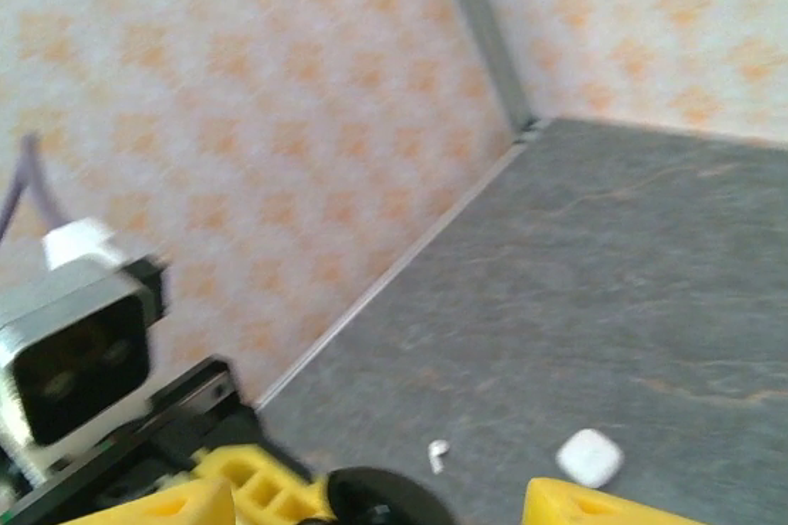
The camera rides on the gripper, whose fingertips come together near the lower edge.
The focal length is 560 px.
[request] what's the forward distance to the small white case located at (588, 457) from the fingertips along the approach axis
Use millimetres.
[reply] around 292 millimetres
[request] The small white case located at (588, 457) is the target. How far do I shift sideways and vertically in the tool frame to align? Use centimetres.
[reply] 17.8 centimetres right, 25.5 centimetres down
